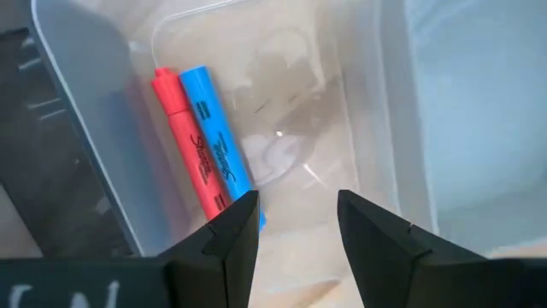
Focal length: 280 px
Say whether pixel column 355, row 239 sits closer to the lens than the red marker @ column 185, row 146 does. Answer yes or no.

yes

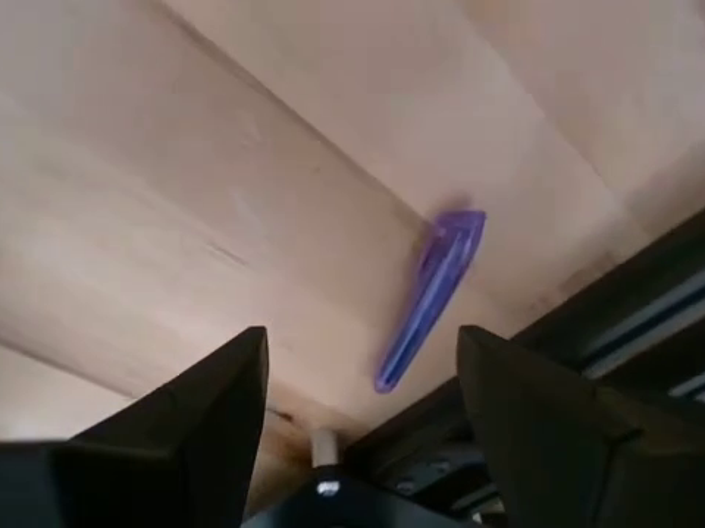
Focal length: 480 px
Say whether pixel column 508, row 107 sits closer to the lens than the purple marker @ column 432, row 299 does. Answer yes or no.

yes

